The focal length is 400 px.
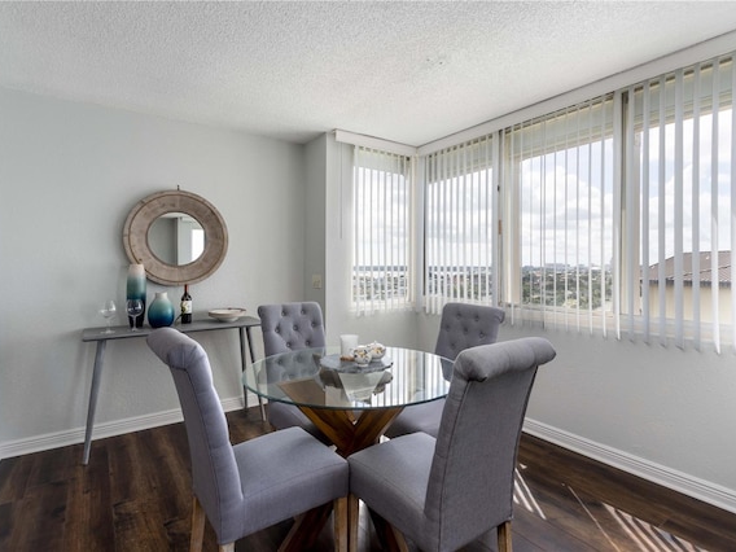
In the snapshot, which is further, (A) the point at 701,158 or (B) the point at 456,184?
(B) the point at 456,184

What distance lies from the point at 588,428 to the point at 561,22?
2402mm

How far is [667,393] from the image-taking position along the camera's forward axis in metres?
2.29

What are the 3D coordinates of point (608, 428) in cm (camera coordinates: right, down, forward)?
(153, 97, 254)

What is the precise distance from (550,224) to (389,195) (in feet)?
5.22

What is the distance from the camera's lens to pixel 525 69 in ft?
7.88

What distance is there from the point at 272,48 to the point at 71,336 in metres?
2.43

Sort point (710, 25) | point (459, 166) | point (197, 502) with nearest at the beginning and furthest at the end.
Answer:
1. point (197, 502)
2. point (710, 25)
3. point (459, 166)

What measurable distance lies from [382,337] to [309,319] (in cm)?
123

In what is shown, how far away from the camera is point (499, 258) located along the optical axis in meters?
3.25

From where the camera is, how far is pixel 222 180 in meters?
3.48

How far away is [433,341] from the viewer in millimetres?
3917

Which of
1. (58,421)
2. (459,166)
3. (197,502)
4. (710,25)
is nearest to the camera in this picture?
(197,502)

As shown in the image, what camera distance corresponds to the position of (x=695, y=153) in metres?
2.15

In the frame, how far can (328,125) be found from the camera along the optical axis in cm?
338

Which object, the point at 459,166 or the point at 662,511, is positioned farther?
the point at 459,166

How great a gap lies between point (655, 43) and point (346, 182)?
2.36m

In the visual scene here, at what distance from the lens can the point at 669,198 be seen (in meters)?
2.26

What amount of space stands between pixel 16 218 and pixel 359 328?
2.66 metres

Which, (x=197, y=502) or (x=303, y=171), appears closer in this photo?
(x=197, y=502)

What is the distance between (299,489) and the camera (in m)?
1.50

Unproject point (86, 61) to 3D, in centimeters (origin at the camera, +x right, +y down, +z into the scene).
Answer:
(-161, -123, 234)

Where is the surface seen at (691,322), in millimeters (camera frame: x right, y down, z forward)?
(1798, 255, 2210)
